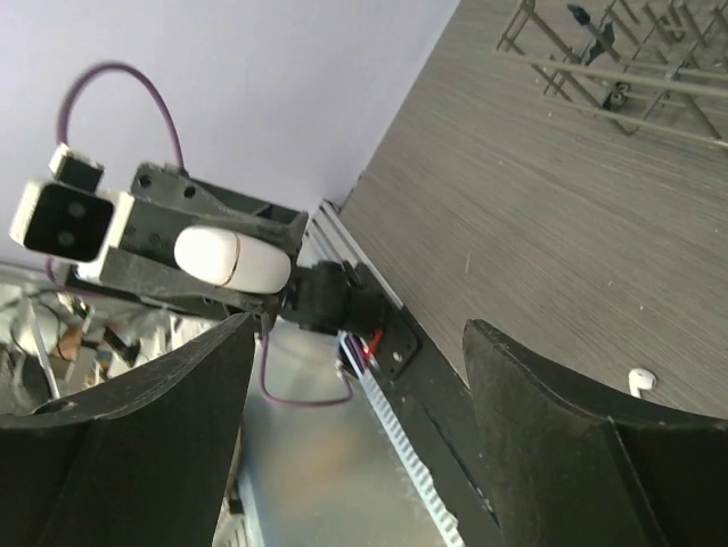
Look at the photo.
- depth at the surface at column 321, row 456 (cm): 64.8
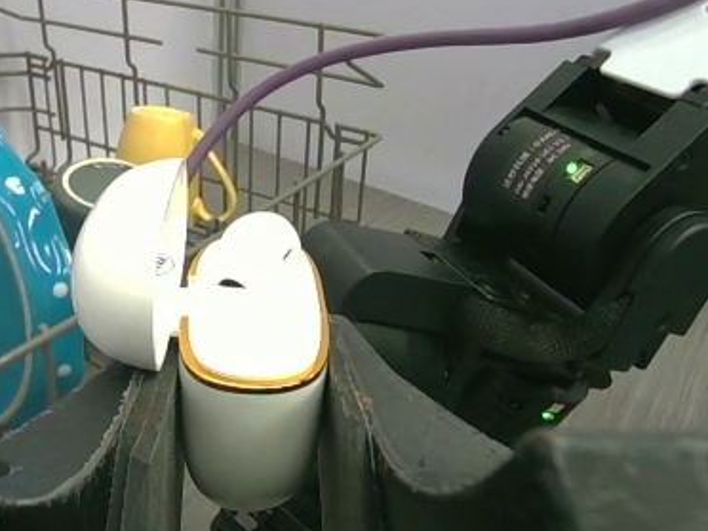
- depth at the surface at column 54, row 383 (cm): 36.6
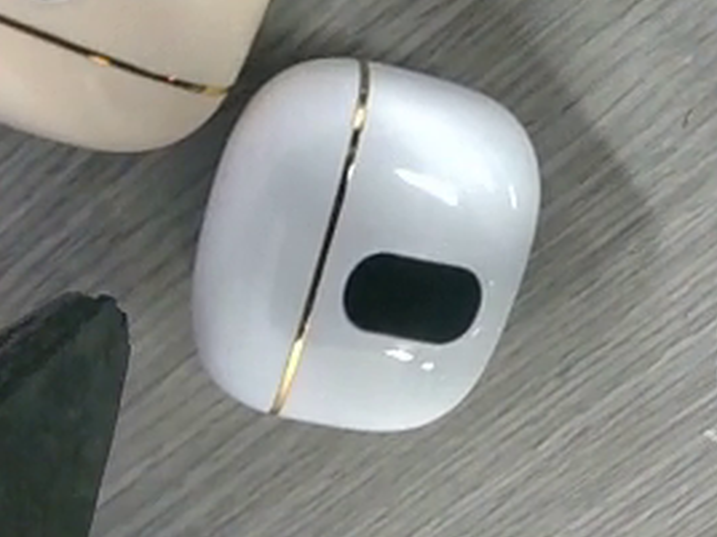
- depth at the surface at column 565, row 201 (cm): 16.4
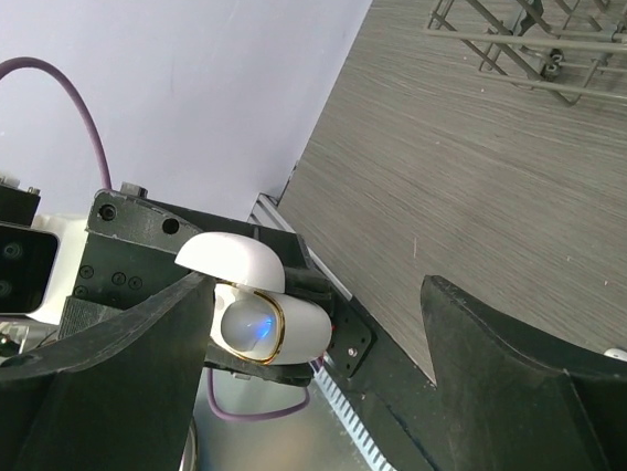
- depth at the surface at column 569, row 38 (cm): 38.5
